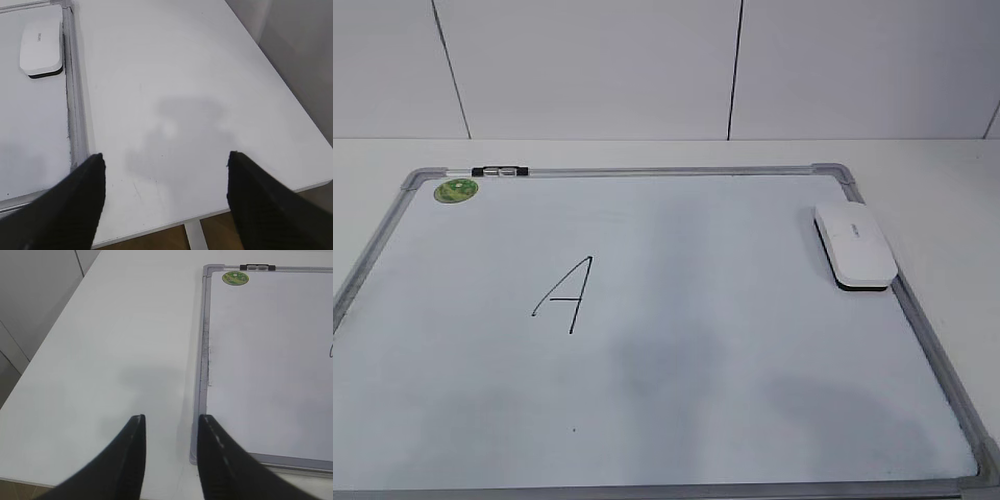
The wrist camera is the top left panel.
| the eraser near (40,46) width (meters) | 0.066 |
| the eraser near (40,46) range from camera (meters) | 0.416 |
